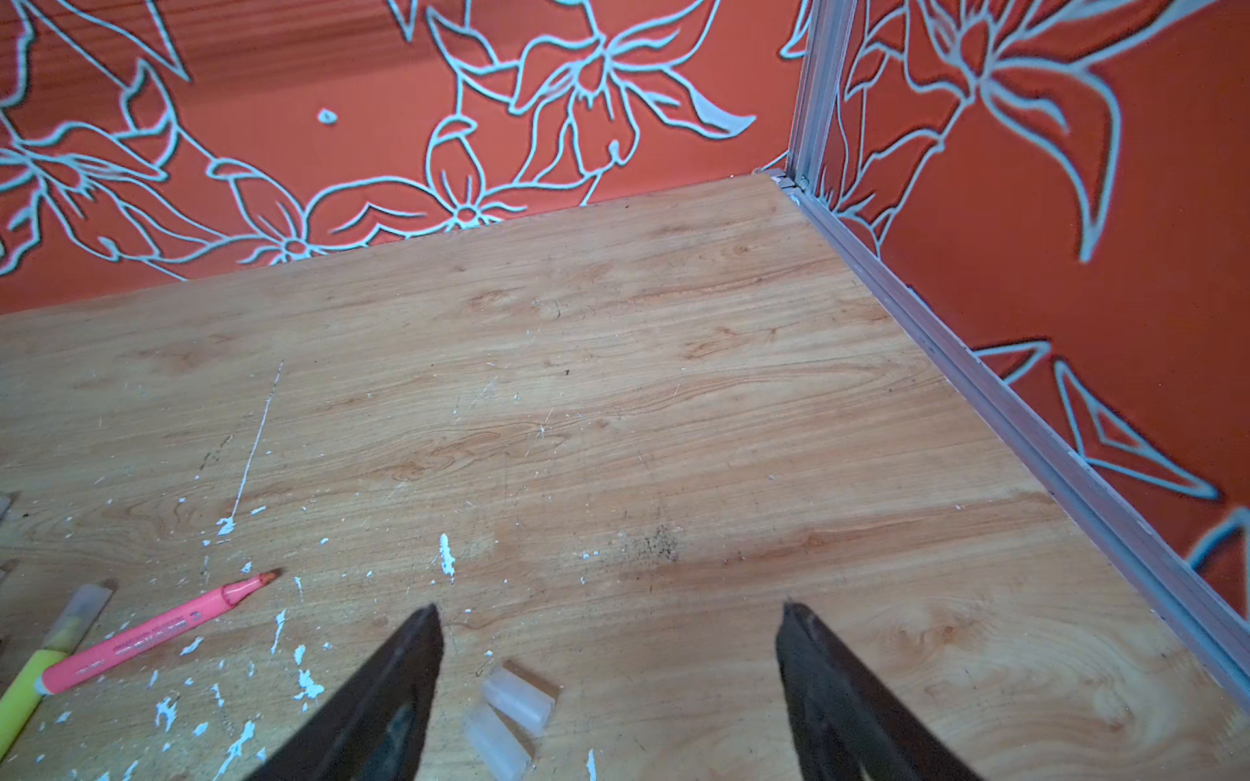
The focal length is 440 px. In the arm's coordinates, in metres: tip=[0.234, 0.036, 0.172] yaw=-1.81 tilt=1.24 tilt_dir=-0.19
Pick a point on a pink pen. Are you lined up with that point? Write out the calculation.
Pink pen: pixel (101, 657)
Going straight down, the gripper lands at: (655, 738)
Error right in the image ≈ -0.320 m
Error up in the image ≈ 0.041 m
Image right, in the arm's axes = (cos(yaw), sin(yaw)) = (cos(-1.81), sin(-1.81)) = (-0.237, -0.972)
Image up, in the arm's axes = (-sin(yaw), cos(yaw)) = (0.972, -0.237)
Move = error right × image right + error up × image up = -0.320 × (-0.237, -0.972) + 0.041 × (0.972, -0.237) = (0.116, 0.301) m
Goal = tip + move = (0.234, 0.036) + (0.116, 0.301) = (0.350, 0.337) m
Distance to move = √(0.116² + 0.301²) = 0.323 m
Lined up (within 0.02 m)? 0.323 ≥ 0.02, so no
